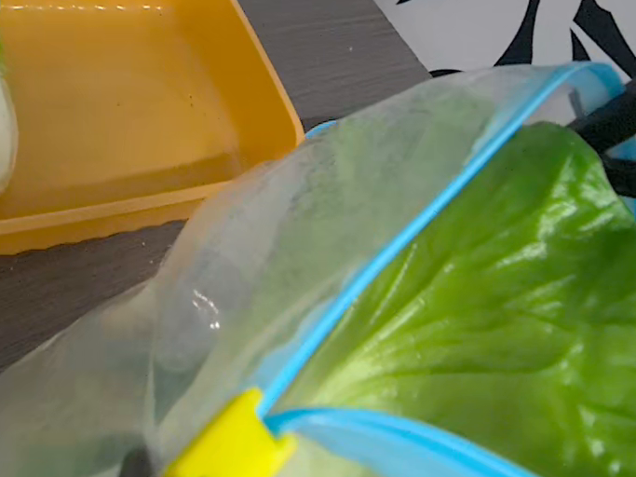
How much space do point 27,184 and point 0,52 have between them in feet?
0.323

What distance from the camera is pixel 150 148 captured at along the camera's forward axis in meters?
0.489

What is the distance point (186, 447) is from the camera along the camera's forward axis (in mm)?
80

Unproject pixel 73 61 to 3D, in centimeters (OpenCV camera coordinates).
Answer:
(-20.3, -13.8, 48.2)

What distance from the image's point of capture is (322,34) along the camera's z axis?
2.339ft

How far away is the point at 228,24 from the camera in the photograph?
0.515 metres

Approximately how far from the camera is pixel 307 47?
684 millimetres

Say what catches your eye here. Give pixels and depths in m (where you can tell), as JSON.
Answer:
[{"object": "yellow slider", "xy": [228, 460], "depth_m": 0.080}, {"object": "bagged cabbage", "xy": [529, 292]}]

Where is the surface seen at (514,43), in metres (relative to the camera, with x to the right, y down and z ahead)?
(0.210, -0.209, 0.752)

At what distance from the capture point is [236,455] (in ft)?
0.265

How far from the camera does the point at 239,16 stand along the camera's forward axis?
50.7 cm

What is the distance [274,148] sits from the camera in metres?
0.494

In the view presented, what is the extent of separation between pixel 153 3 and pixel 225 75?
10.8 centimetres
